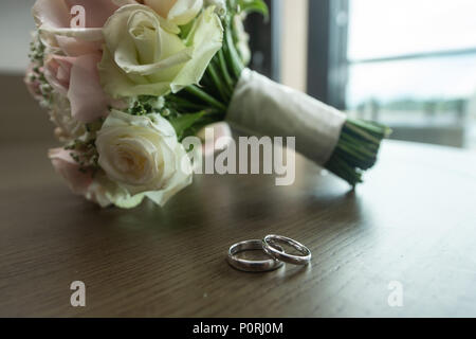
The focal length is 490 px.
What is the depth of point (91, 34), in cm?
24.4
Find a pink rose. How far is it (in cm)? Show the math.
Position in the image: (78, 85)
Edge pixels: (58, 55), (101, 117)
Apparent size = sqrt((101 - 58)^2 + (117 - 55)^2) = 75 px
True size: about 4.0 cm
Depth = focal length * true size / apparent size = 490 * 4.0 / 75 = 26.1 cm
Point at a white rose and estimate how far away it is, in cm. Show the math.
Position in the image: (156, 52)
Edge pixels: (99, 64), (222, 39)
Apparent size = sqrt((222 - 99)^2 + (64 - 39)^2) = 126 px
True size: about 6.4 cm
Depth = focal length * true size / apparent size = 490 * 6.4 / 126 = 24.9 cm
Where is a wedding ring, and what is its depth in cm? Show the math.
Position in the image: (251, 264)
Edge pixels: (229, 251), (280, 266)
Apparent size = sqrt((280 - 229)^2 + (266 - 251)^2) = 53 px
True size: about 2.5 cm
Depth = focal length * true size / apparent size = 490 * 2.5 / 53 = 23.1 cm
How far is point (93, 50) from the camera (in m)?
0.257
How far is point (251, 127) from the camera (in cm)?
34.9
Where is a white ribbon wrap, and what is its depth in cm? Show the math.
Position in the image: (285, 116)
Edge pixels: (234, 93), (337, 139)
Apparent size = sqrt((337 - 234)^2 + (139 - 93)^2) = 113 px
True size: about 8.1 cm
Depth = focal length * true size / apparent size = 490 * 8.1 / 113 = 35.1 cm
